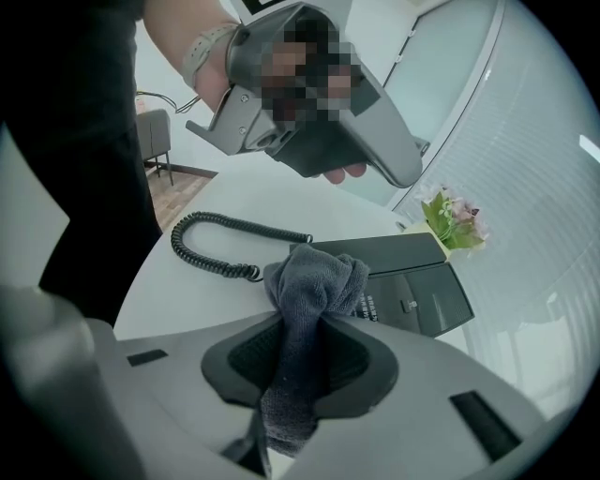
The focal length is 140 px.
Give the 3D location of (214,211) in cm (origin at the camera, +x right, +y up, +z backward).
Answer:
(-12.6, 4.0, -18.7)

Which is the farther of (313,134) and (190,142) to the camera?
(190,142)

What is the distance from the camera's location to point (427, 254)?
0.131 m

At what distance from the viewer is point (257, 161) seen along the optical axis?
1.109 feet

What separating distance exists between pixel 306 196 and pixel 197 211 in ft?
0.677

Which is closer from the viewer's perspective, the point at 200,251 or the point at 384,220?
the point at 200,251

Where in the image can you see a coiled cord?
[221, 267]

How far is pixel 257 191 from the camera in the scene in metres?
0.250

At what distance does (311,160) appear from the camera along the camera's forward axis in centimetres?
11.8

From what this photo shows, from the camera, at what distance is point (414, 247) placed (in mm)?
139

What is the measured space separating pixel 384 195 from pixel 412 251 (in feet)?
2.307

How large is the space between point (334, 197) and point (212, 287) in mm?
315

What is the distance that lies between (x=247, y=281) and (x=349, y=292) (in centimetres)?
9.9

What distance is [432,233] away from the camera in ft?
0.808

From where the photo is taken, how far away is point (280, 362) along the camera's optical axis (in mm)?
87

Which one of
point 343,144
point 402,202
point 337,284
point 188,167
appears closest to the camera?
point 343,144

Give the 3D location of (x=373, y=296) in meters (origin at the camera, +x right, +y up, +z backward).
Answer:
(0.067, -0.053, -0.116)

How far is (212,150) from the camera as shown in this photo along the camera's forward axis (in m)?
1.266
